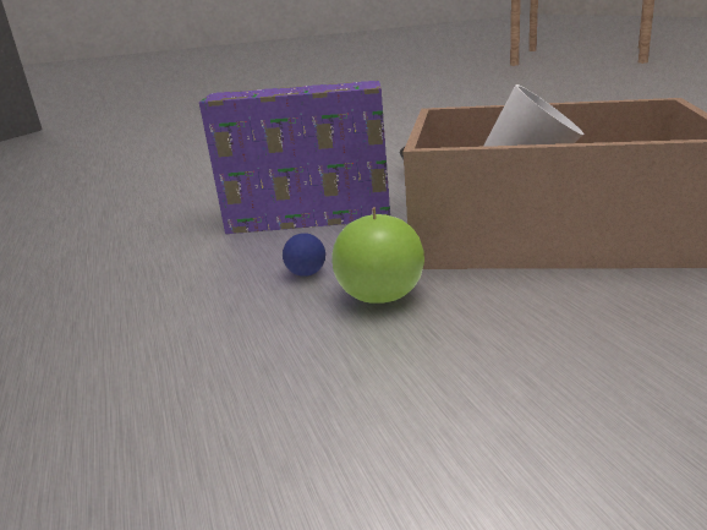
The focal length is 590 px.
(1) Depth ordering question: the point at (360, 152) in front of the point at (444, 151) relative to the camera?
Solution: no
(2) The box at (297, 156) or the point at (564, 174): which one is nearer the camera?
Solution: the point at (564, 174)
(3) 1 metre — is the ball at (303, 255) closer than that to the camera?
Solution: yes
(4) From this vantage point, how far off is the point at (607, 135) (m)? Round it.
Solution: around 0.68 metres
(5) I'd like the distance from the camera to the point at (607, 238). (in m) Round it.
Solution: around 0.54 metres
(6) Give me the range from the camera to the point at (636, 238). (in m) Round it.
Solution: around 0.53 metres
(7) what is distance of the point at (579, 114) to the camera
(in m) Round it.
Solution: around 0.67 metres
